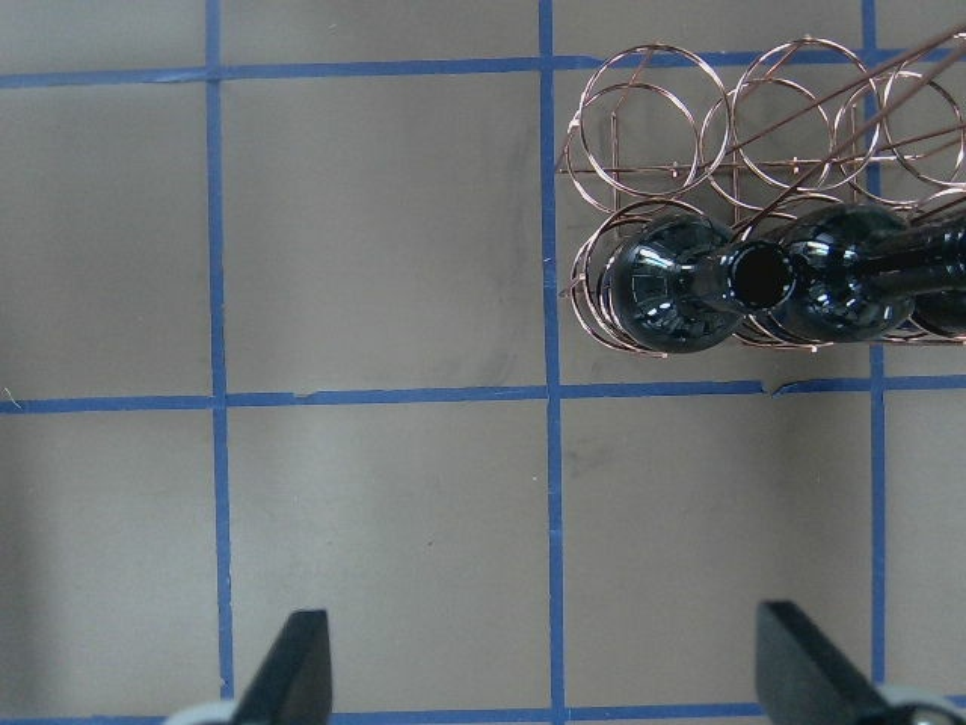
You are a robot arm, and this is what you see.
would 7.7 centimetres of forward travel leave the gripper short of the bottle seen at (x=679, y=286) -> yes
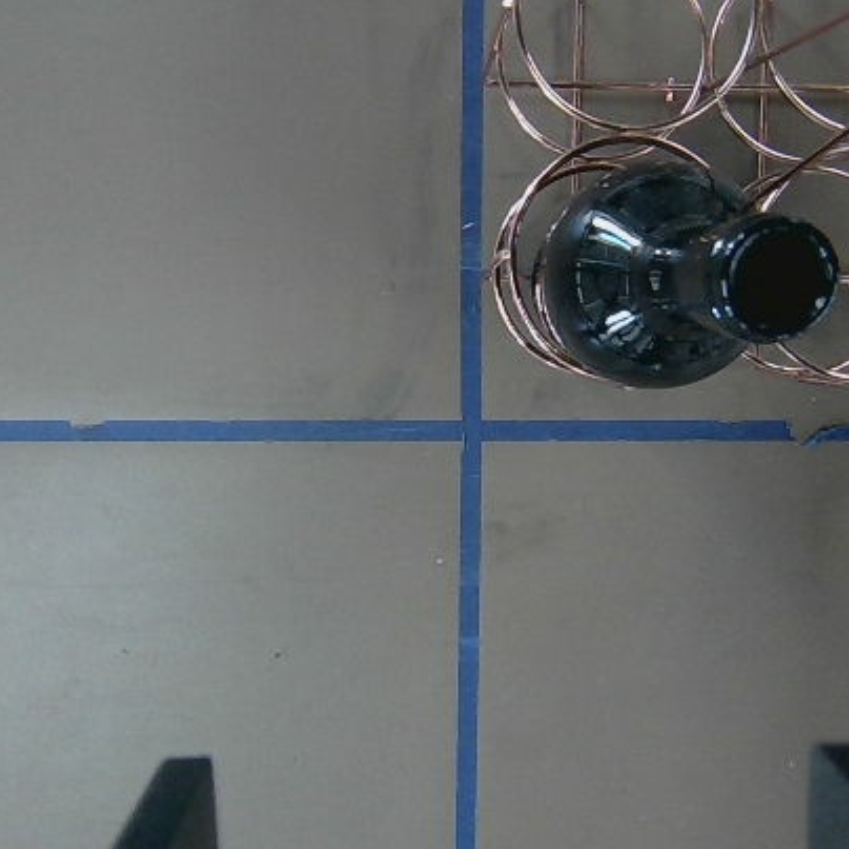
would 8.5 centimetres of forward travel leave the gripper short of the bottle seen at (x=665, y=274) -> yes
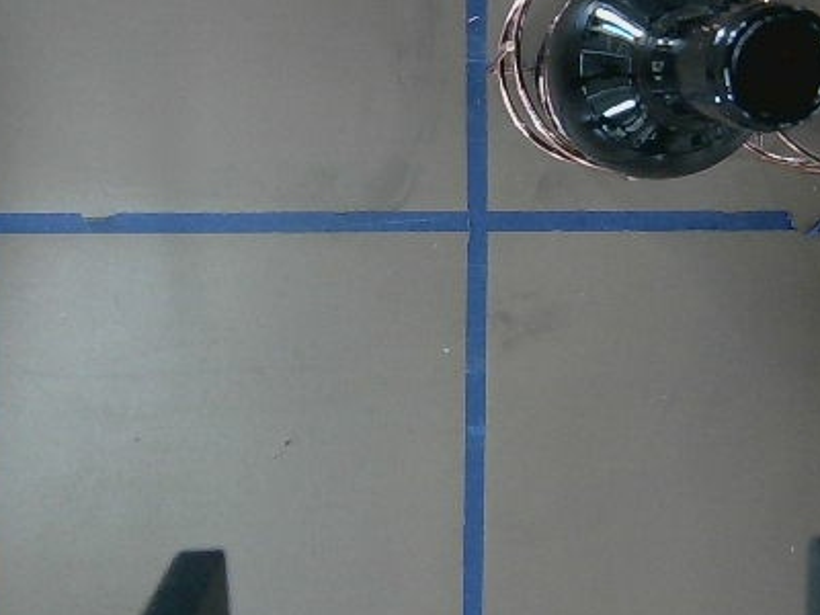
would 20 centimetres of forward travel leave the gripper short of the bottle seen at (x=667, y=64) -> no
